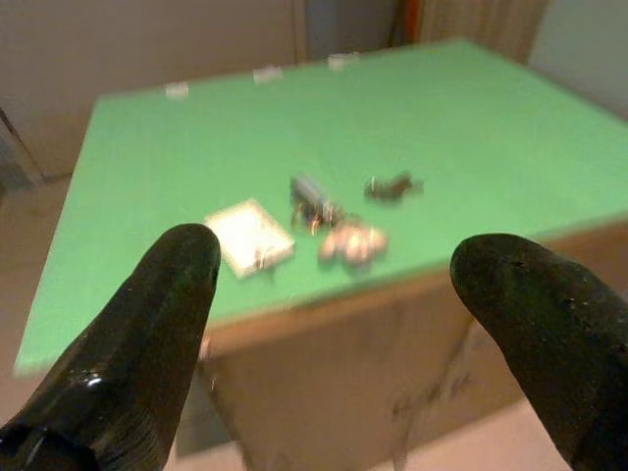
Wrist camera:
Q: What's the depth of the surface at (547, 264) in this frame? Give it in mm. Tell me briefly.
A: 75 mm.
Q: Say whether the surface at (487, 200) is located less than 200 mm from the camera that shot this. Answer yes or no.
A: No
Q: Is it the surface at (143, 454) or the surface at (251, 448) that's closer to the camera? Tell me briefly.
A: I'd say the surface at (143, 454).
